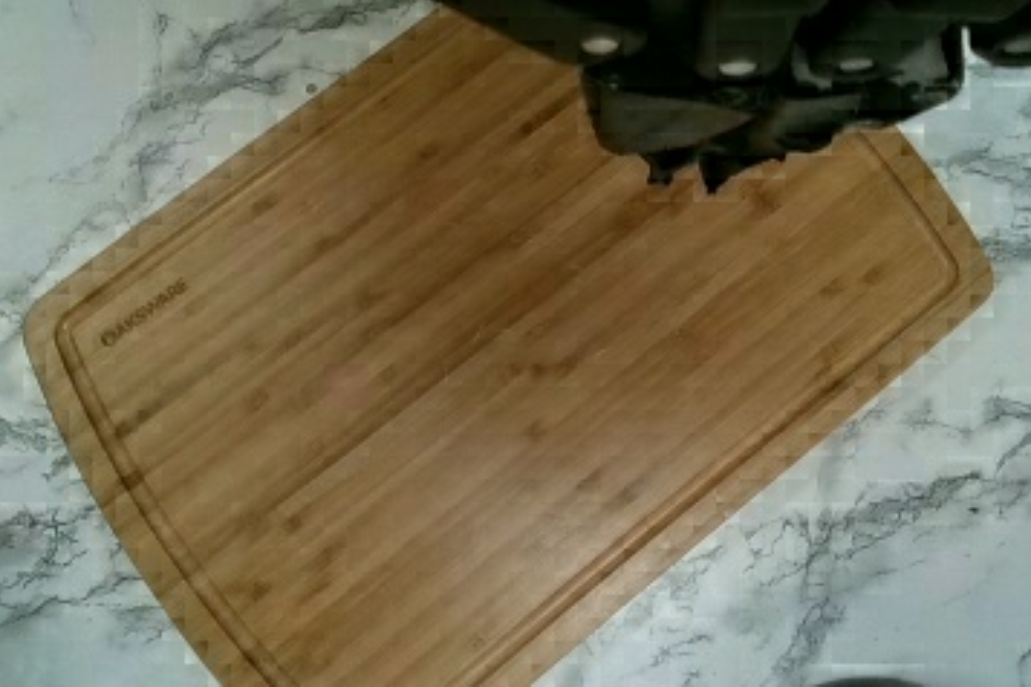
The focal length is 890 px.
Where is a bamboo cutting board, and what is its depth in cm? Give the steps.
Pixel: (486, 370)
Edge pixels: (330, 89), (672, 565)
Size in pixels = √((672 − 330)² + (565 − 89)²) = 586 px
Physical size ≈ 29.6 cm
Distance from the camera = focal length × physical size / size in pixels = 890 × 29.6 / 586 = 45.0 cm
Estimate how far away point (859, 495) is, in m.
0.431
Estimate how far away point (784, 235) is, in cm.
44.3
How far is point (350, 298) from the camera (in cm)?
44.3
